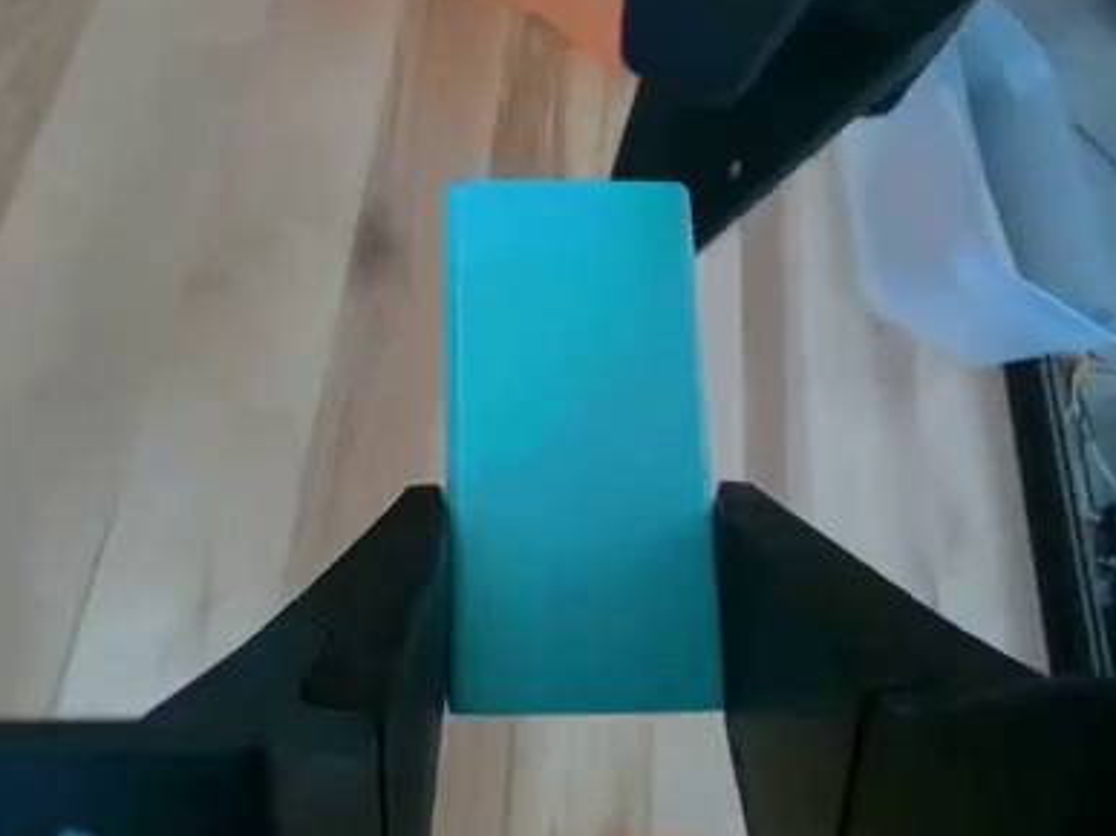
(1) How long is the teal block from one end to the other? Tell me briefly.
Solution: Looks like 0.058 metres.
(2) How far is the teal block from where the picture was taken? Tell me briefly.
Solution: 0.101 metres from the camera.
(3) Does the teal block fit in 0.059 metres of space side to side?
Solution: Yes
